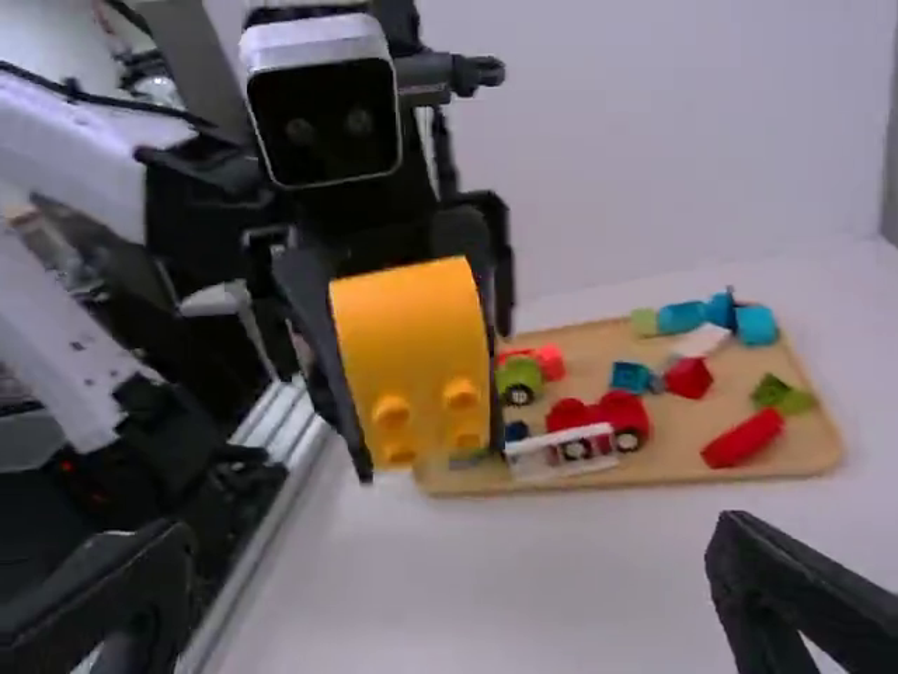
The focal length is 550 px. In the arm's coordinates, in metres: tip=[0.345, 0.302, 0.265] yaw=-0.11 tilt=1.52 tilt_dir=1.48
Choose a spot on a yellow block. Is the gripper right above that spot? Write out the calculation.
Yellow block: at (410, 322)
Spot straight below the gripper: below the image
Error right in the image ≈ -0.003 m
Error up in the image ≈ 0.040 m
Image right, in the arm's axes = (cos(yaw), sin(yaw)) = (cos(-0.11), sin(-0.11)) = (0.994, -0.110)
Image up, in the arm's axes = (-sin(yaw), cos(yaw)) = (0.110, 0.994)
Move = error right · image right + error up · image up = -0.003 · (0.994, -0.110) + 0.040 · (0.110, 0.994) = (0.001, 0.040) m
Target = tip + move = (0.345, 0.302) + (0.001, 0.040) = (0.346, 0.342) m
Distance to move = √(0.001² + 0.040²) = 0.040 m
Lined up (within 0.02 m)? 0.040 ≥ 0.02, so no
